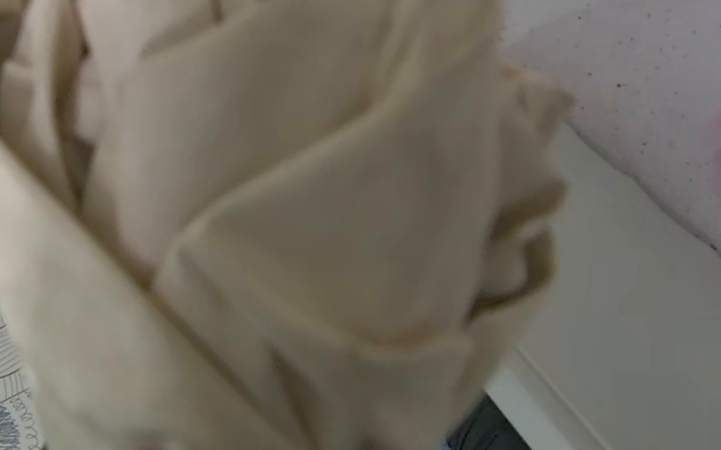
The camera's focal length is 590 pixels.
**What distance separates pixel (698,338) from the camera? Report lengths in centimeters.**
Approx. 23 cm

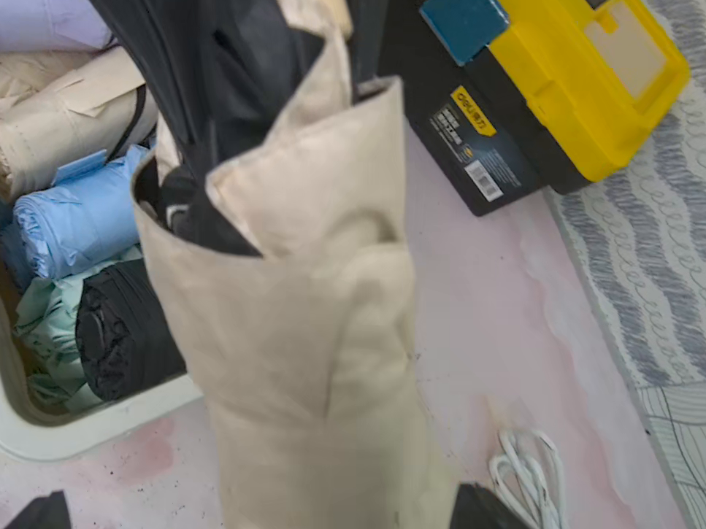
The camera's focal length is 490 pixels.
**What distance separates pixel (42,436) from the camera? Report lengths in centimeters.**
Approx. 18 cm

